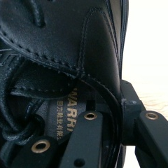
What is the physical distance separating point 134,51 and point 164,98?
117 millimetres

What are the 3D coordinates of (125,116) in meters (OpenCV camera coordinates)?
(0.023, 0.018, 0.080)

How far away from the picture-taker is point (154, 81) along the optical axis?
302mm

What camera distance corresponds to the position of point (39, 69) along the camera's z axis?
0.245 feet

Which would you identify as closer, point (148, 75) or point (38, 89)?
point (38, 89)

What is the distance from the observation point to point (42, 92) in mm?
72

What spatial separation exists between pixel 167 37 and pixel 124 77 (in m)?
0.117

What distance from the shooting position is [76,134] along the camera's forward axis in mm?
62

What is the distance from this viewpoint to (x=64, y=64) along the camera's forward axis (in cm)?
6.5

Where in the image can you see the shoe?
(38, 63)

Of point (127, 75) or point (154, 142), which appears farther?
point (127, 75)

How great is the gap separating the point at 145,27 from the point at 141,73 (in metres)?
0.094

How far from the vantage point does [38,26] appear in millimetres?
64

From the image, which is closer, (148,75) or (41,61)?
(41,61)

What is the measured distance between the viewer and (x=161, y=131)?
6.1 centimetres

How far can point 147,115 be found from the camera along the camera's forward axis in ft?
0.237

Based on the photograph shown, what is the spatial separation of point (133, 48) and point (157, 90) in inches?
3.97

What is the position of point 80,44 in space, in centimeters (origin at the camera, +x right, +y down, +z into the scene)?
(-0.2, -1.8, 6.9)
